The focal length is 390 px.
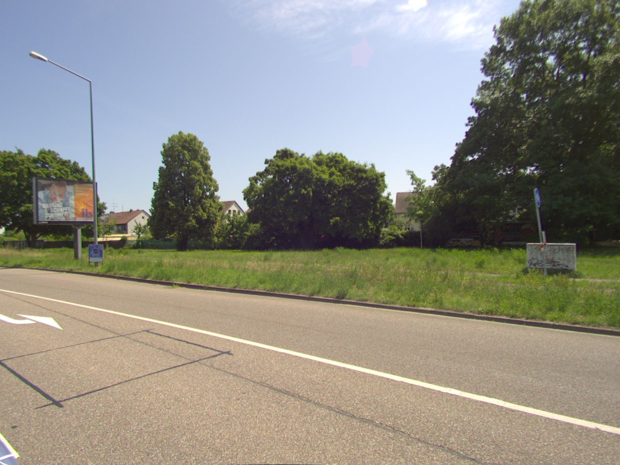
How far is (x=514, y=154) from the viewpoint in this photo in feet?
124

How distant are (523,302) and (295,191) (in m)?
29.0

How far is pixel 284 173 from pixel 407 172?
11258 mm

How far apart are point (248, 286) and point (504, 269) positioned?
1013 centimetres

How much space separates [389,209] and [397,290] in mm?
30794

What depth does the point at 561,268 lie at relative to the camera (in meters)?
14.4

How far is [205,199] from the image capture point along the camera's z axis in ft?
167

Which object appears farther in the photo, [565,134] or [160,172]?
[160,172]

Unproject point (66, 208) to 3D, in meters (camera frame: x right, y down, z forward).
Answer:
(-15.78, -1.51, 23.94)

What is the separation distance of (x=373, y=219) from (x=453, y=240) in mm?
11514

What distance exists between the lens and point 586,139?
1222 inches

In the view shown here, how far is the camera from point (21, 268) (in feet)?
72.8

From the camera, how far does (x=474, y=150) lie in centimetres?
3372

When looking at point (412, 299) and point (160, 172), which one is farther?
point (160, 172)

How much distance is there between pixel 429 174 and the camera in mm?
35434

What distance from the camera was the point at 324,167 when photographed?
3875 centimetres

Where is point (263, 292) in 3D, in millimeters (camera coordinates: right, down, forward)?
(-1311, 1633, 10788)

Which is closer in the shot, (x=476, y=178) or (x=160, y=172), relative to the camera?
(x=476, y=178)

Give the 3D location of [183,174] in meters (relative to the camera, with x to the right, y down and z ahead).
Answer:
(-15.73, -7.00, 46.88)

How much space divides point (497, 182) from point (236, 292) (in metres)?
25.6

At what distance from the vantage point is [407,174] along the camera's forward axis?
34.7 meters

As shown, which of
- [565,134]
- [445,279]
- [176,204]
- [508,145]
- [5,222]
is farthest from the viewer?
[5,222]

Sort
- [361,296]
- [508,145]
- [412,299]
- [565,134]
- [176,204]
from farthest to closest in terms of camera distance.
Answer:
[176,204], [508,145], [565,134], [361,296], [412,299]
